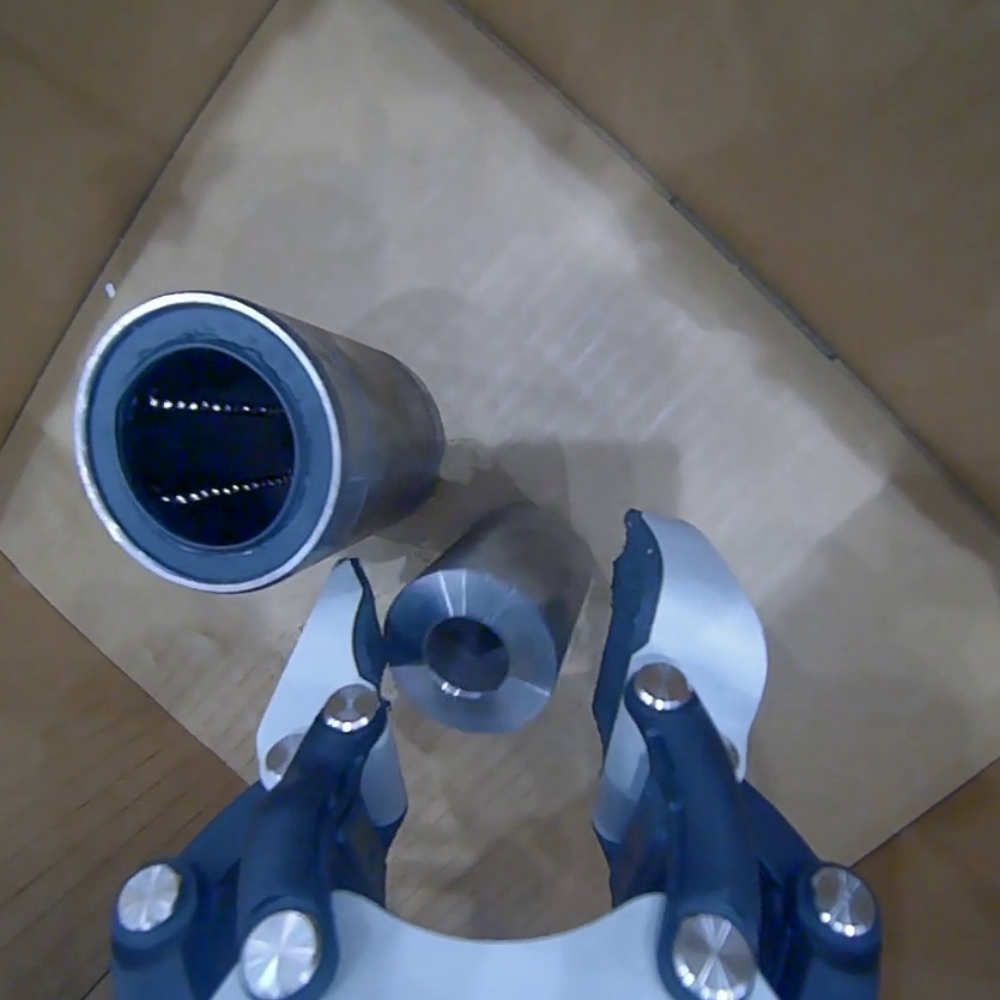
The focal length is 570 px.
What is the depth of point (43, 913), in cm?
12.5
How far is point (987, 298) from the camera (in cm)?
8.1
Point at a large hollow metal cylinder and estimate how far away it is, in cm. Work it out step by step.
Position in the image: (183, 394)
Edge pixels: (200, 588), (298, 320)
Span in pixels = √((298 − 200)² + (588 − 320)²) = 285 px
True span ≈ 4.8 cm
Distance from the camera = focal length × true span / span in pixels = 570 × 4.8 / 285 = 9.6 cm
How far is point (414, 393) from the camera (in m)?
0.143
